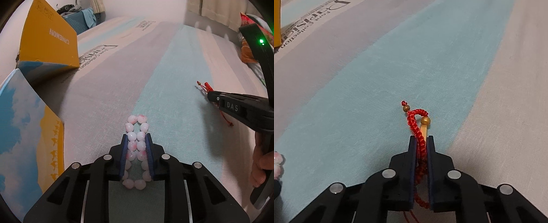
> Any idea how far the gold tube bead at 424,132 is from pixel 411,12?
(A) 5.4 cm (B) 10.7 cm (C) 2.7 cm (D) 21.5 cm
D
> How far into the scene is the gold tube bead at 424,132, counting from the camera?
(A) 13.0 cm (B) 8.5 cm
A
> Say the depth of pixel 355,142.
(A) 13.7 cm (B) 35.6 cm (C) 22.1 cm (D) 8.5 cm
A
> What depth would a depth sensor at the camera report for pixel 497,138?
(A) 28.1 cm (B) 12.9 cm (C) 61.0 cm (D) 6.0 cm
B
> Compare the depth of pixel 411,12 and pixel 361,62; which is closer to the camera?
(A) pixel 361,62 (B) pixel 411,12
A
> Between pixel 318,100 and pixel 482,180, which is at greater depth?
(A) pixel 318,100 (B) pixel 482,180
A
> Give the depth of pixel 501,81 relative to the camera.
(A) 26.0 cm (B) 16.1 cm
B
